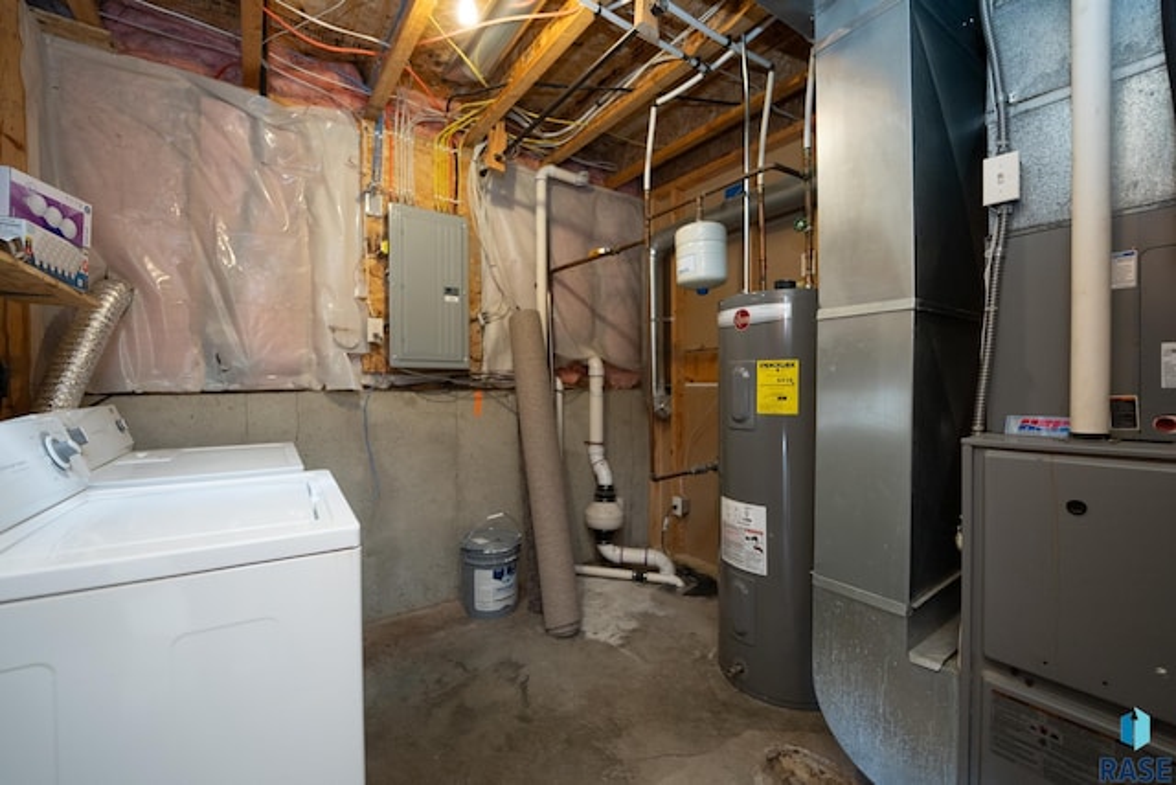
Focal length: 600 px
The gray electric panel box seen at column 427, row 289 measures 0.3 m across.
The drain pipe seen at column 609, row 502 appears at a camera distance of 3.1 m.
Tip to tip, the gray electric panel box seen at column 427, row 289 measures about 0.7 m.
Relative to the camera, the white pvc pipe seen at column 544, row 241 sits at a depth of 3.0 m.
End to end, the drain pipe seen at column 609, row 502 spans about 1.2 m.
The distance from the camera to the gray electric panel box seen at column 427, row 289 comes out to 2.6 m.
